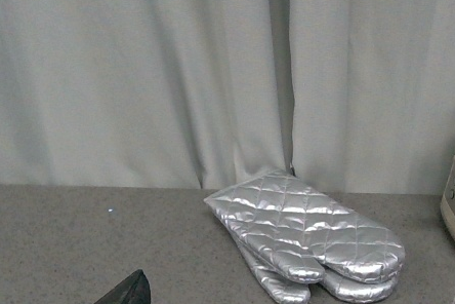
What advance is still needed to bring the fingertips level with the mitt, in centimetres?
~36.8 centimeters
